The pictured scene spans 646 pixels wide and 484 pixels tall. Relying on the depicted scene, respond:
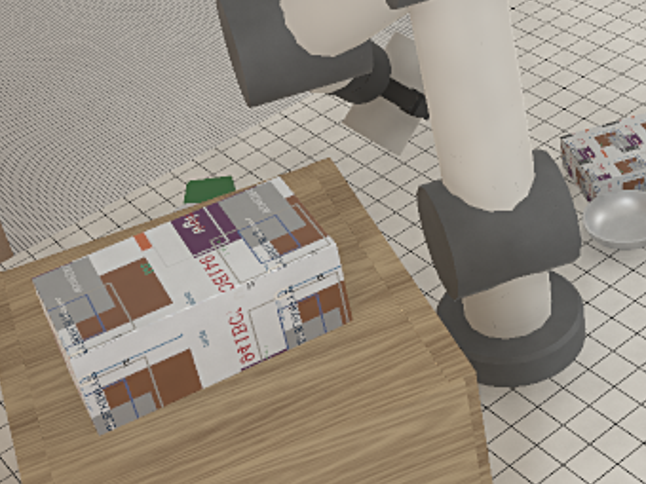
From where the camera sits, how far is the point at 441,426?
32.01 inches

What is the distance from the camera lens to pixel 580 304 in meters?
1.166

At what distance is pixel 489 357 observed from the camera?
1.134 meters

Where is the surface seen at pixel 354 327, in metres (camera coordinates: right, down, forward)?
(0.020, 0.054, 0.853)

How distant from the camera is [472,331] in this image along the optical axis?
3.814 feet

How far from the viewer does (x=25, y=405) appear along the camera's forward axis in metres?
0.851

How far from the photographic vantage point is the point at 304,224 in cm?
83.9

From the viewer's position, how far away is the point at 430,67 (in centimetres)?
102.4

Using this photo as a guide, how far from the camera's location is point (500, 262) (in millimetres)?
1078

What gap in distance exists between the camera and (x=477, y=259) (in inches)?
42.20
